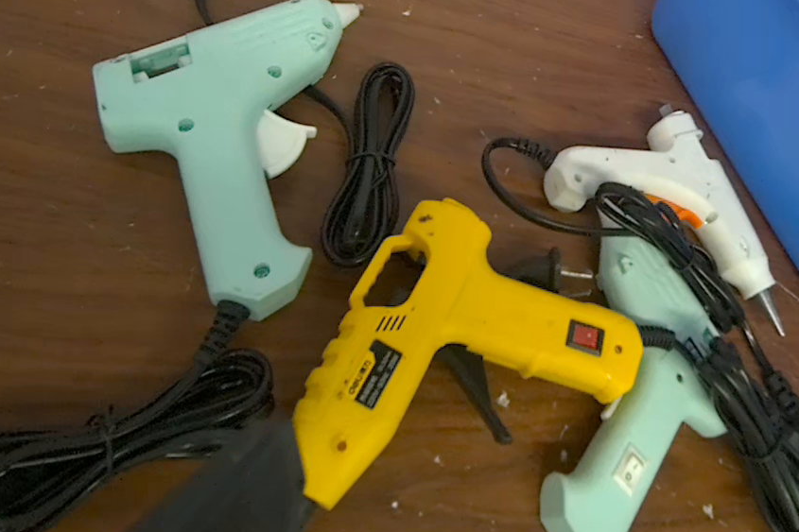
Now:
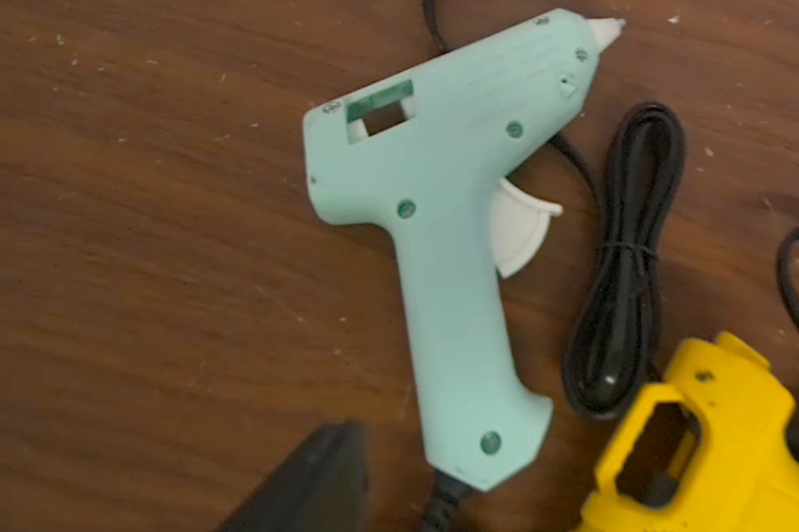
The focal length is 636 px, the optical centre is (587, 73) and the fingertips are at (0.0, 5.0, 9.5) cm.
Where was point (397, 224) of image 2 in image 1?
[178, 138]
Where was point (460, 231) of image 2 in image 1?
[231, 141]
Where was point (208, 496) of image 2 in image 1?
[9, 360]
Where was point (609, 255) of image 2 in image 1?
[356, 163]
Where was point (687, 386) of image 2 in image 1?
[414, 227]
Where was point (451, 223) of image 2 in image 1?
[224, 135]
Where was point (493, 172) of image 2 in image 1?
[258, 103]
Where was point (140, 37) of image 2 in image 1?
out of view
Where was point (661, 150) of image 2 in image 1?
[397, 94]
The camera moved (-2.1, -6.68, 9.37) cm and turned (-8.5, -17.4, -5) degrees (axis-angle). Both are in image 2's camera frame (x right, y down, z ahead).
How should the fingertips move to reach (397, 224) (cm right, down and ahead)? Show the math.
Match in image 1: (178, 138)
Lens distortion: small
Corrected for the turn = (178, 138) rotated by (8.5, 17.4, 5) degrees = (413, 17)
Shift in y = 17 − 224 = -207 px
Pixels from centre = 17 − 73 = -56 px
Depth = (focal length × move down − pixels from centre × move ahead) / shift = (636 × (-6.68) − (-56) × 9.37) / (-207) = (-4248.48 − (-524.72)) / (-207) = -3723.76 / (-207) = 18.0 cm
Right of the camera ≈ -5.4 cm
Down from the camera ≈ 4.0 cm
Offset = (right, down, depth) − fingertips = (-5.4, 4.0, 18.0) − (0.0, 5.0, 9.5) = (-5.4, -1.0, 8.5) cm
Would the fingertips close on that exact spot? no
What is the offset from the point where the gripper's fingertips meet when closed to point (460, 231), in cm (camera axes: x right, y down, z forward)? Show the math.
Match in image 1: (231, 141)
Lens distortion: small
Corrected for the turn = (231, 141) rotated by (8.5, 17.4, 5) degrees = (454, 24)
Shift in y = 24 − 231 = -207 px
Pixels from centre = 24 − 73 = -49 px
Depth = (focal length × move down − pixels from centre × move ahead) / shift = (636 × (-6.68) − (-49) × 9.37) / (-207) = (-4248.48 − (-459.13)) / (-207) = -3789.35 / (-207) = 18.3 cm
Right of the camera ≈ -3.7 cm
Down from the camera ≈ 4.2 cm
Offset = (right, down, depth) − fingertips = (-3.7, 4.2, 18.3) − (0.0, 5.0, 9.5) = (-3.7, -0.8, 8.8) cm
Would the fingertips close on that exact spot? no
